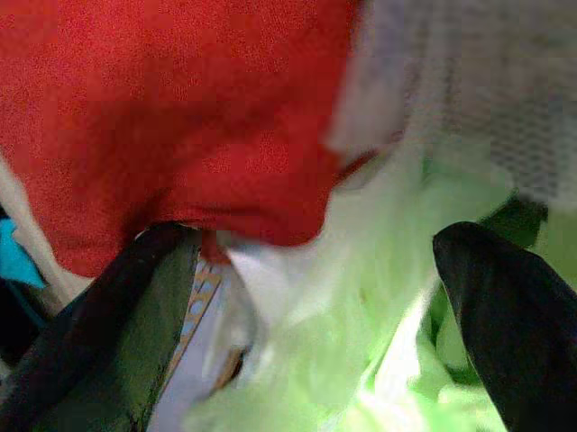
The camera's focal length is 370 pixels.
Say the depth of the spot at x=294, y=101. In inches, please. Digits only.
2.8
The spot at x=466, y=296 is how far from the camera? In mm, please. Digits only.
87
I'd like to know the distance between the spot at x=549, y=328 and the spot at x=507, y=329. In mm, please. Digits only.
11
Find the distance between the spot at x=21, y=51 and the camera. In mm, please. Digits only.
61
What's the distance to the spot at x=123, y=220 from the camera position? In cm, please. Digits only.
7.6
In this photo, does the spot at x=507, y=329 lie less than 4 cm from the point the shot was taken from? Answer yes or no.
no
